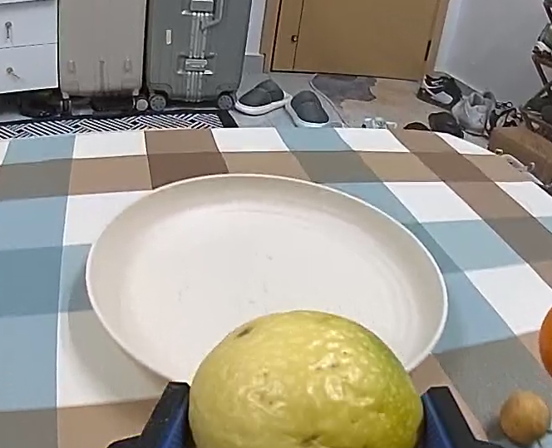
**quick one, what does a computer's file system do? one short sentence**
It organises how files are stored and found on a drive.

**What's the distance to the cream plate at column 156, row 273 from the camera position?**
Approximately 29.1 centimeters

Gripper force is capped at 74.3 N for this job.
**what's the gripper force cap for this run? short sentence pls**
The gripper force is capped at 74.3 N.

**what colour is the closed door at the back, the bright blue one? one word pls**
Tan

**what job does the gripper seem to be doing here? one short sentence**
It seems to be moving a fruit to or from the plate.

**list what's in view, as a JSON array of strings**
["yellow-green fruit", "plate", "checked tablecloth", "suitcases", "slippers", "shoes", "door", "white drawers", "patterned rug", "small round brown object", "partly visible orange object"]

